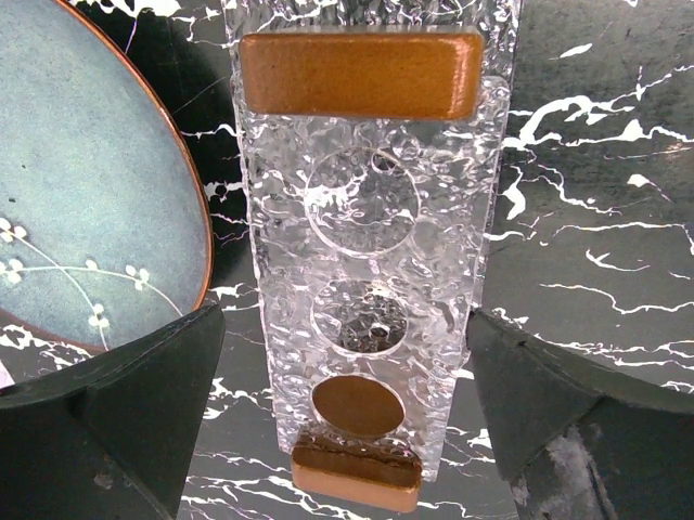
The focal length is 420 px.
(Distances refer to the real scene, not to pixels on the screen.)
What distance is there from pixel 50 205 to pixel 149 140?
95 millimetres

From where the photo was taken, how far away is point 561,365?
0.300 ft

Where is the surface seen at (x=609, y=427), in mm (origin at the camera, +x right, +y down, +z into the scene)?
(43, 27, 68)

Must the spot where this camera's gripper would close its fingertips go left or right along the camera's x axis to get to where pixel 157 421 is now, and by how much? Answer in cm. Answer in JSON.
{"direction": "left", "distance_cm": 4.3}

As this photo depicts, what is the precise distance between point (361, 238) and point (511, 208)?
0.091 m

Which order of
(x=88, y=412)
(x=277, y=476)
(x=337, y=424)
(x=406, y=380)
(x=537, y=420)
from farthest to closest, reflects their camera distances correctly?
(x=277, y=476), (x=337, y=424), (x=406, y=380), (x=537, y=420), (x=88, y=412)

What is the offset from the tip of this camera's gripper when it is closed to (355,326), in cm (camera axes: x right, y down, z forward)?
(0.4, 0.4, 0.6)

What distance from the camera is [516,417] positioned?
106 mm

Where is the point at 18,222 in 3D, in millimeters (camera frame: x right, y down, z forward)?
(-202, -25, 256)

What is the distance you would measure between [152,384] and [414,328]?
8.7 centimetres

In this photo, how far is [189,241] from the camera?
8.63 inches

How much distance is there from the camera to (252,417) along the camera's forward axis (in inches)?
12.51

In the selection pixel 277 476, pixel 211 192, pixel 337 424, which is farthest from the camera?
pixel 277 476

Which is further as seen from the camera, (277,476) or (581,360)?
(277,476)

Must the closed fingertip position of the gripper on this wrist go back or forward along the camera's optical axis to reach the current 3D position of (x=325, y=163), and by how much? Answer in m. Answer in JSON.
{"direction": "back", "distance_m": 0.024}

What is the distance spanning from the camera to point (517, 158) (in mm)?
180

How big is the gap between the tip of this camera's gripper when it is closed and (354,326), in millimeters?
8

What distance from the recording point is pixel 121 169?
8.61 inches

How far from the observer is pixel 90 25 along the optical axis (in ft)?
0.541

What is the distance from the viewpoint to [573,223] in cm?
18.9

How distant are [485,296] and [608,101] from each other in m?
0.102

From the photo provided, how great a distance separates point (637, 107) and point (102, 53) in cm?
21.5

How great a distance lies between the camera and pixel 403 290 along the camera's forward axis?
142 millimetres

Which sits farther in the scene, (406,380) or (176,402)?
(406,380)

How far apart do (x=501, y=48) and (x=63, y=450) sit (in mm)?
179

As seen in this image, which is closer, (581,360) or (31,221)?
(581,360)

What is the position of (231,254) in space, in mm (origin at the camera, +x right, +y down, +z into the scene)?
(-67, -6, 243)
